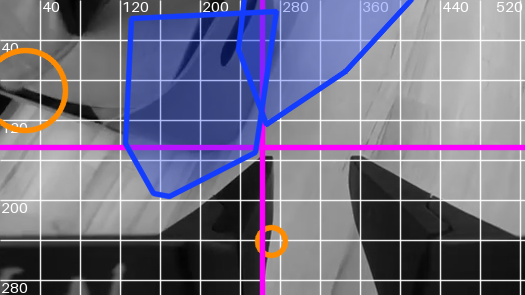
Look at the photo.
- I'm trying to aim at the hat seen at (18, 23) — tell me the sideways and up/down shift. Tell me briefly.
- Just 19.6 cm left and 3.9 cm up.
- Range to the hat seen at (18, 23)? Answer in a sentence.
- I'd estimate 22.6 cm.
